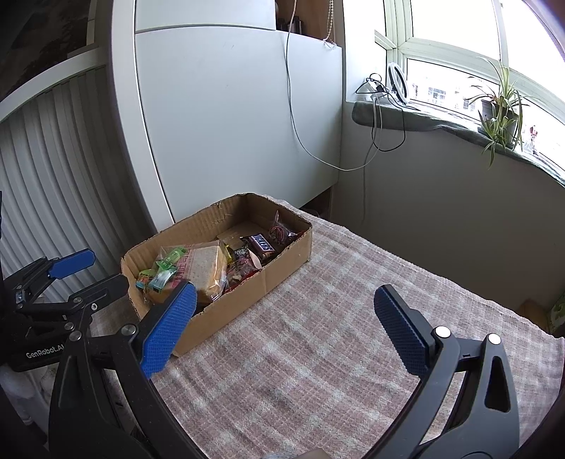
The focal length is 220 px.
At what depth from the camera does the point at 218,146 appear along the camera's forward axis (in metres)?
0.39

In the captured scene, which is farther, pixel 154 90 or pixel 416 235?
pixel 416 235

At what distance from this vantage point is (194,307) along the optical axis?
10.4cm

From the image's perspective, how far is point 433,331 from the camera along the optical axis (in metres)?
0.06

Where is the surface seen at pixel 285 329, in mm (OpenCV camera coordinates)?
(2, 131, 247)

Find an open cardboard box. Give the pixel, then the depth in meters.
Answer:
[283, 272], 0.291 meters

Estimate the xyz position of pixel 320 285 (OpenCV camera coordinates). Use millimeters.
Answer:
(53, 88, 299)

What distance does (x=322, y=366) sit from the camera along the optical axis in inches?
8.07

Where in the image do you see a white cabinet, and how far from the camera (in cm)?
[230, 117], 38.3 cm

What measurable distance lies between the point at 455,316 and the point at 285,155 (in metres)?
0.52

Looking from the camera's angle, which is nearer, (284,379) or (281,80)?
(284,379)

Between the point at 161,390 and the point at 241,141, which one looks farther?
the point at 241,141

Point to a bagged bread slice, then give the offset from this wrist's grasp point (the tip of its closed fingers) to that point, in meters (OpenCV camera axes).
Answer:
(208, 268), offset (-0.095, 0.020, 0.129)

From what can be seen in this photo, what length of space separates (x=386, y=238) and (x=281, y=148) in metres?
0.52

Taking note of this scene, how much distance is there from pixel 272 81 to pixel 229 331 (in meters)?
0.49

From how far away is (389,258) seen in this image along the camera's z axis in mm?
327

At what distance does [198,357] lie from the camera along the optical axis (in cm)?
21.1

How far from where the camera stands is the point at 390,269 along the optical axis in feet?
1.02

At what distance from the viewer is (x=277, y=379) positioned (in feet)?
0.63

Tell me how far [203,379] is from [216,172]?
0.36m
